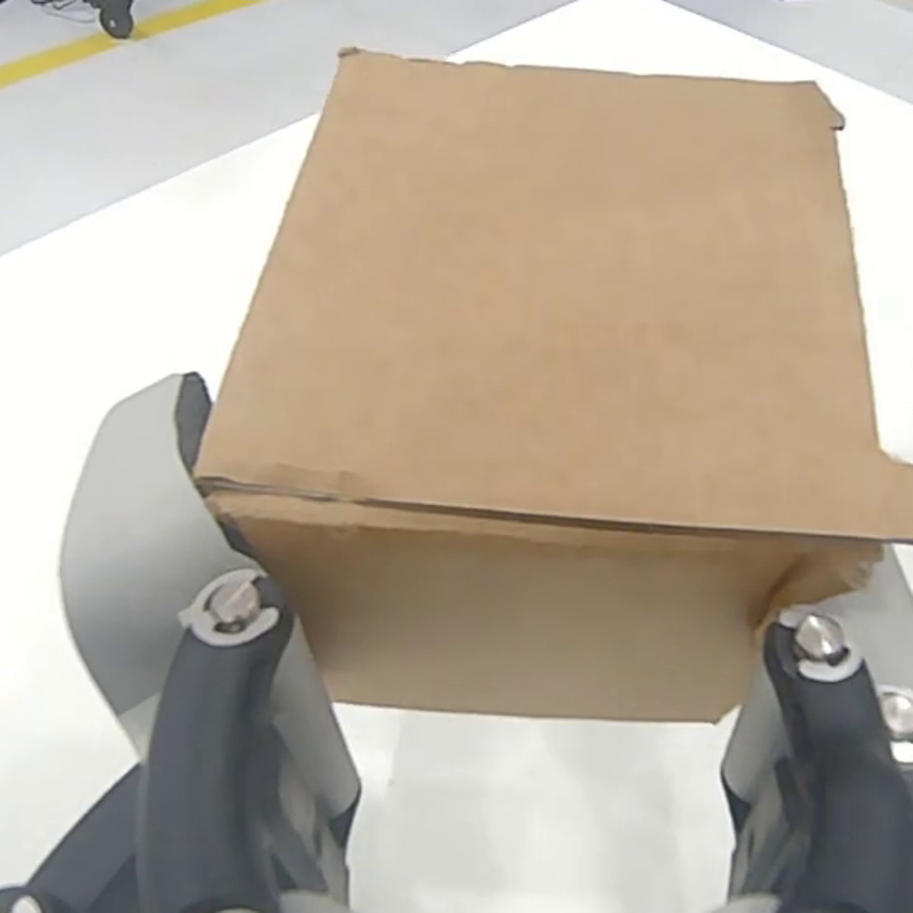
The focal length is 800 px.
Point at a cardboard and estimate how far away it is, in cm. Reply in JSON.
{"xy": [542, 418], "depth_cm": 9.2}
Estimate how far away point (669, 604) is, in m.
0.100
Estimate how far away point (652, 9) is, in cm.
66.9
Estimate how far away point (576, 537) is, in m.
0.088
